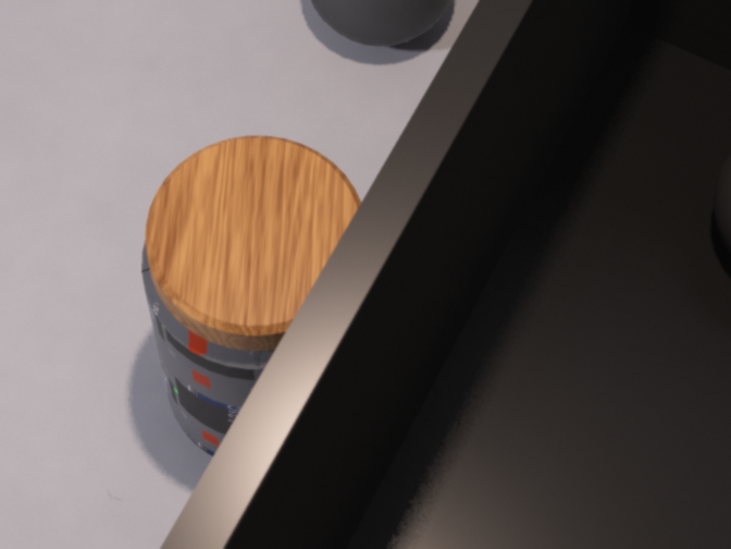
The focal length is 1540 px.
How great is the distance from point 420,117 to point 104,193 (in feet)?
0.846

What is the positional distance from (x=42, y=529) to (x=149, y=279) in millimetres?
117

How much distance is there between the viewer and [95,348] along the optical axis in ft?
1.724

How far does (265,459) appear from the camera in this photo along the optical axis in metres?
0.283

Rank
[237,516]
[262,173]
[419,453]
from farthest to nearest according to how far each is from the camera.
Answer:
[419,453] → [262,173] → [237,516]

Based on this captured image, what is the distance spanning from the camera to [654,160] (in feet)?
1.842

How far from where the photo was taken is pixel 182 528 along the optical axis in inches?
10.90

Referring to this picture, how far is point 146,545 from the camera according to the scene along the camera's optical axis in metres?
0.498

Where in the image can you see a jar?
[235, 267]

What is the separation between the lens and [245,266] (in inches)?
16.18

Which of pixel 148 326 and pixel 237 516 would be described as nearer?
pixel 237 516

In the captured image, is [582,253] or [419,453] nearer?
[419,453]

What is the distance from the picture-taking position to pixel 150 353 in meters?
0.525

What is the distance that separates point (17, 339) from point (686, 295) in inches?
9.14

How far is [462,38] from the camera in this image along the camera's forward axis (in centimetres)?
32.3

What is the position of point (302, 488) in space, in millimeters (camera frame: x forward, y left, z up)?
(338, 14, -47)

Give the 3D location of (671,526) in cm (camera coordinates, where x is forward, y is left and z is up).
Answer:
(50.5, -10.0, -8.2)

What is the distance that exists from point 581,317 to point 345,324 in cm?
25.2
